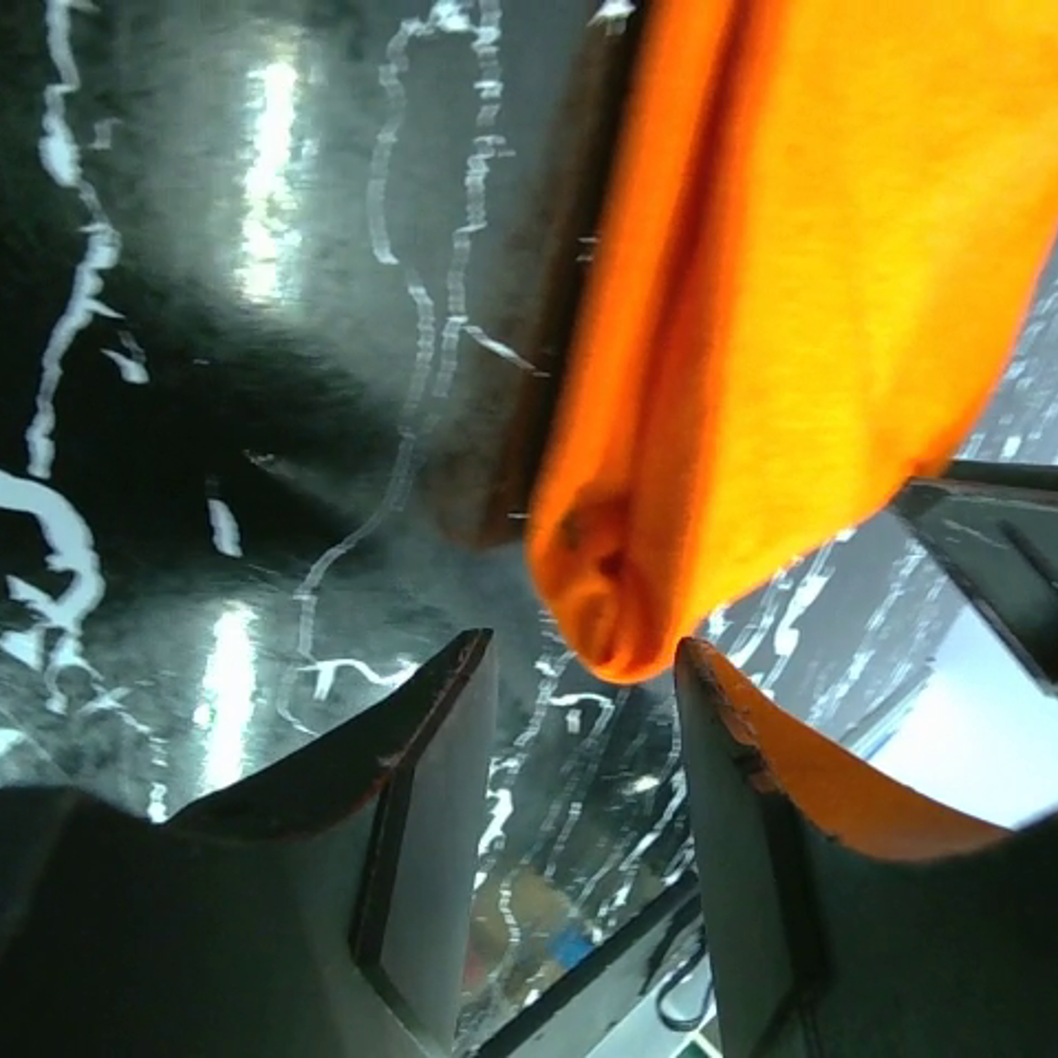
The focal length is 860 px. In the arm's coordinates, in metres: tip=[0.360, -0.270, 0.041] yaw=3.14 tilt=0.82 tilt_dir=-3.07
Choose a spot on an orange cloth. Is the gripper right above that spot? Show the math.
Orange cloth: at (849, 177)
Going straight down, the gripper lands at: (476, 563)
Gap right in the image ≈ 0.079 m
Gap up in the image ≈ 0.055 m
Image right, in the arm's axes = (cos(yaw), sin(yaw)) = (cos(3.14), sin(3.14)) = (-1.000, 0.002)
Image up, in the arm's axes = (-sin(yaw), cos(yaw)) = (-0.002, -1.000)
Move = gap right × image right + gap up × image up = 0.079 × (-1.000, 0.002) + 0.055 × (-0.002, -1.000) = (-0.079, -0.055) m
Target = tip + move = (0.360, -0.270) + (-0.079, -0.055) = (0.281, -0.325) m
Distance to move = √((-0.079)² + (-0.055)²) = 0.096 m
Lined up (within 0.02 m)? 0.096 ≥ 0.02, so no
